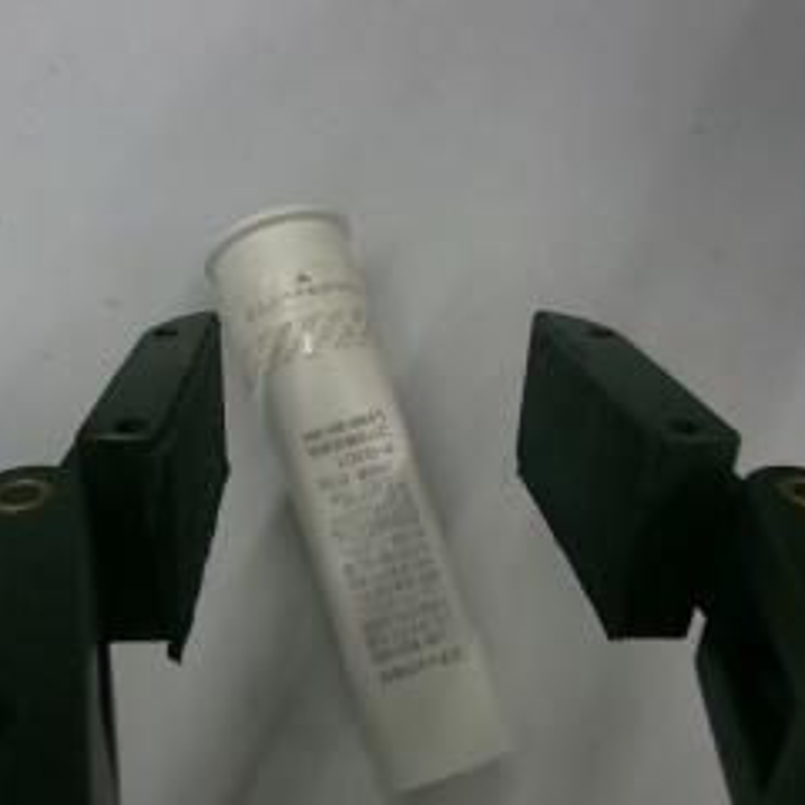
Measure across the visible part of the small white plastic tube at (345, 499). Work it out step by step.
Physical size ≈ 2.0 cm
Opposite edges: (297, 515), (421, 475)
Size in pixels = √((421 - 297)² + (515 - 475)²) = 130 px
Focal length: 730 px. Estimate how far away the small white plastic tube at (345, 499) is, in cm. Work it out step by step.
Depth = focal length · physical size / size in pixels = 730 · 2.0 / 130 = 11.2 cm
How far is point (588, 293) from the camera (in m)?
0.15
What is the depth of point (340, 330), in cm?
11.7
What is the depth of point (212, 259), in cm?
12.6
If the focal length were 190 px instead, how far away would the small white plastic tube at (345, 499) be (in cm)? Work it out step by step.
Depth = focal length · physical size / size in pixels = 190 · 2.0 / 130 = 2.9 cm
